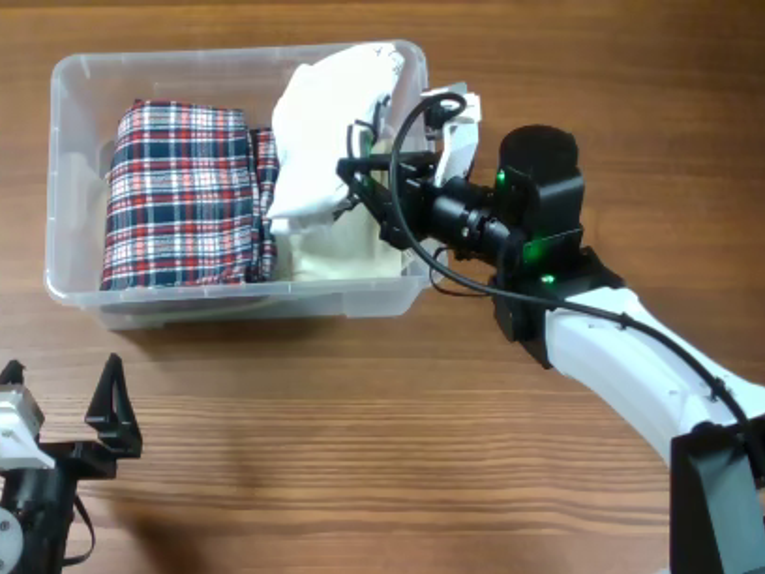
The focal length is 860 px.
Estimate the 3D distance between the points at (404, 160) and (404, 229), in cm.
6.2
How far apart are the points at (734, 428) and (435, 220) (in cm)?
31.9
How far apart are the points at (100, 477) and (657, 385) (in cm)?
44.8
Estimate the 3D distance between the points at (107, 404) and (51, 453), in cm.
5.8
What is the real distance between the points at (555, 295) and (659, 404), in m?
0.14
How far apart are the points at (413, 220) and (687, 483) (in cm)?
33.3
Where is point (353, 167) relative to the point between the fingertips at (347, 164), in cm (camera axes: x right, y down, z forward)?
0.4, 0.6, -1.4
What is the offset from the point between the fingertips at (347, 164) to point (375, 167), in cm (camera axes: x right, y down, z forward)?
2.3, 1.0, -3.5
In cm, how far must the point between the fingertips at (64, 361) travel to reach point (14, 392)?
5.6
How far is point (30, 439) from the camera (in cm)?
69.6
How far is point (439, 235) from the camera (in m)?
0.73
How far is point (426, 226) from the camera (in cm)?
73.1
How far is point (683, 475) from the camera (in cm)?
45.7
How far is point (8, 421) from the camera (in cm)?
76.1
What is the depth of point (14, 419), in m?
0.76
